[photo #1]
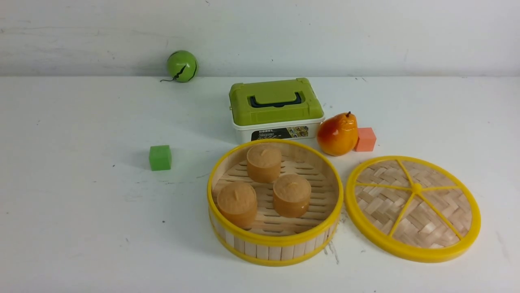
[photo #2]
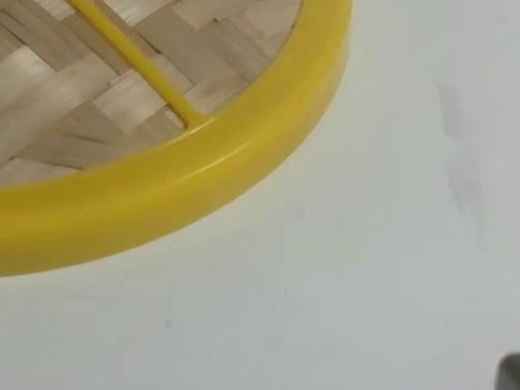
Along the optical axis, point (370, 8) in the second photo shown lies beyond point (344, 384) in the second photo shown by 10 cm.
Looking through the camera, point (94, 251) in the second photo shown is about 29 cm away.
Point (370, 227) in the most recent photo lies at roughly 30 cm from the camera.
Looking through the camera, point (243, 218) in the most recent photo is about 30 cm away.
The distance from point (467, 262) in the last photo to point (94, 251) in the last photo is 9 cm.
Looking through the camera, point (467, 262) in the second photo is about 29 cm away.
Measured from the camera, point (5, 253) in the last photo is 28 cm away.
